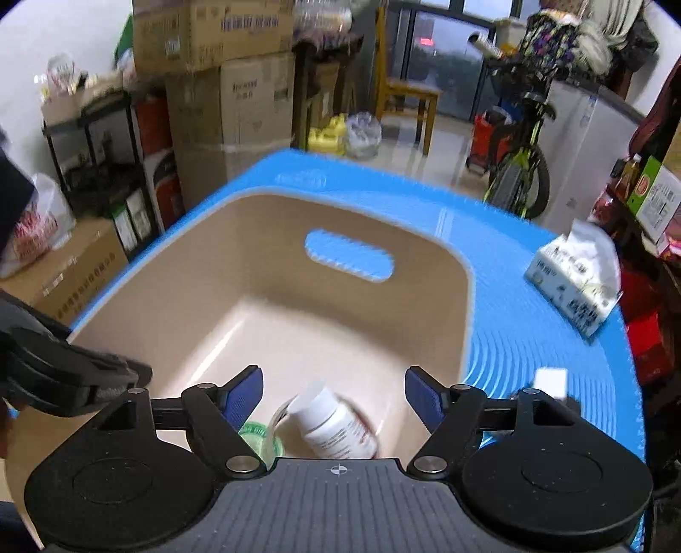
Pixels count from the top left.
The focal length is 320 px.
Estimate depth: the small box at <551, 380>. Measure in centimeters.
24.9 centimeters.
What's the camera depth reading for the white bottle at <336, 421>? Measure in centimeters.
19.5 centimeters.
Estimate how far from the lens the tissue pack at <574, 280> is. Measure in centimeters.
32.4 centimeters.
